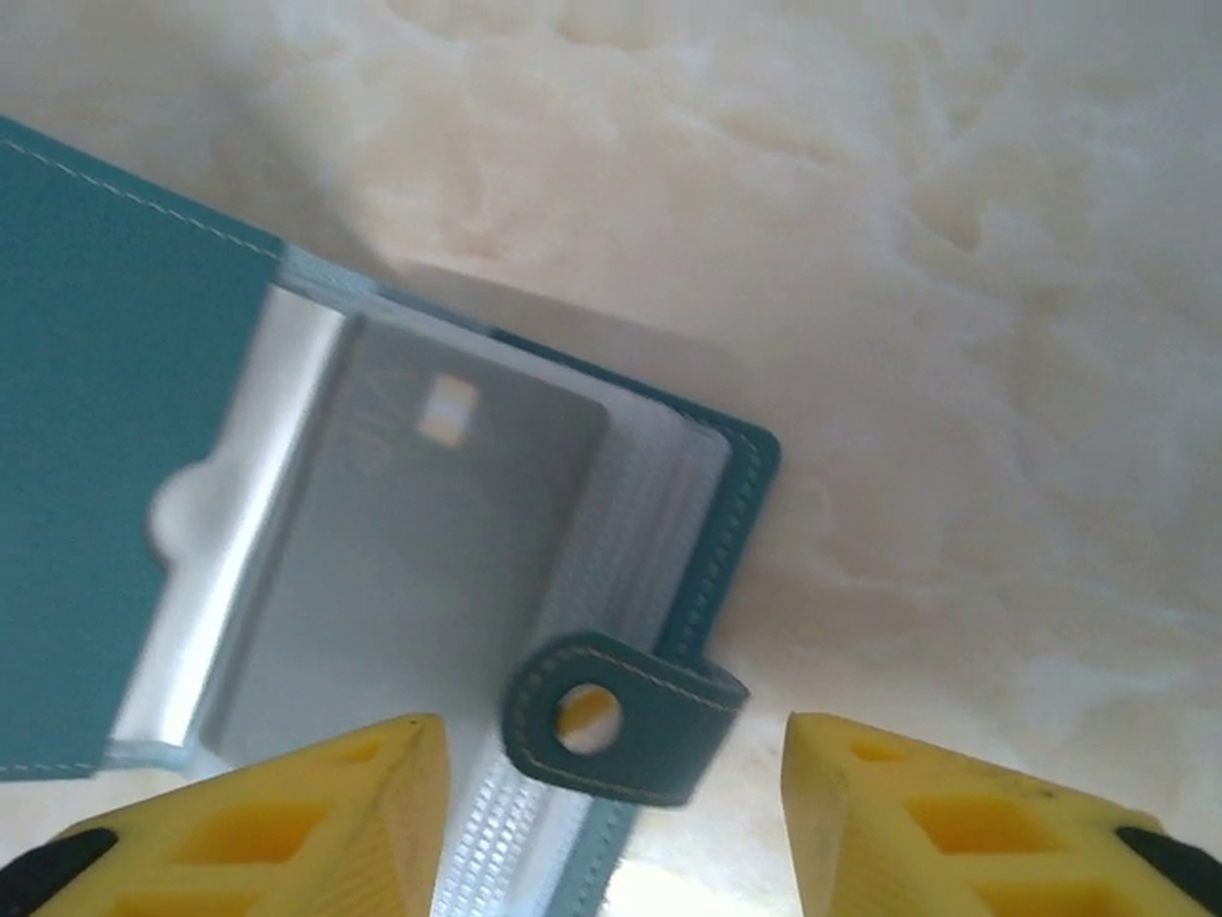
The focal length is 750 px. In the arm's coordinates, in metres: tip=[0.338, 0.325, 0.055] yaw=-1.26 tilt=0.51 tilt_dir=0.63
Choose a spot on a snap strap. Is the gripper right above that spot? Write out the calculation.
Snap strap: at (621, 717)
Where the gripper would land: (642, 697)
Offset right in the picture ≈ -0.004 m
Offset up in the picture ≈ -0.003 m
Picture right, in the arm's axes = (cos(yaw), sin(yaw)) = (cos(-1.26), sin(-1.26)) = (0.306, -0.952)
Picture up, in the arm's axes = (-sin(yaw), cos(yaw)) = (0.952, 0.306)
Move = offset right · picture right + offset up · picture up = -0.004 · (0.306, -0.952) + (-0.003) · (0.952, 0.306) = (-0.004, 0.003) m
Goal = tip + move = (0.338, 0.325) + (-0.004, 0.003) = (0.334, 0.328) m
Length of the move = √((-0.004)² + 0.003²) = 0.005 m
Lined up (within 0.02 m)? 0.005 < 0.02, so yes
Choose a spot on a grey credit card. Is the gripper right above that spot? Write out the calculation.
Grey credit card: at (442, 554)
Where the gripper would land: (642, 697)
Offset right in the picture ≈ -0.037 m
Offset up in the picture ≈ 0.021 m
Picture right, in the arm's axes = (cos(yaw), sin(yaw)) = (cos(-1.26), sin(-1.26)) = (0.306, -0.952)
Picture up, in the arm's axes = (-sin(yaw), cos(yaw)) = (0.952, 0.306)
Move = offset right · picture right + offset up · picture up = -0.037 · (0.306, -0.952) + 0.021 · (0.952, 0.306) = (0.009, 0.042) m
Goal = tip + move = (0.338, 0.325) + (0.009, 0.042) = (0.347, 0.367) m
Length of the move = √(0.009² + 0.042²) = 0.043 m
Lined up (within 0.02 m)? 0.043 ≥ 0.02, so no
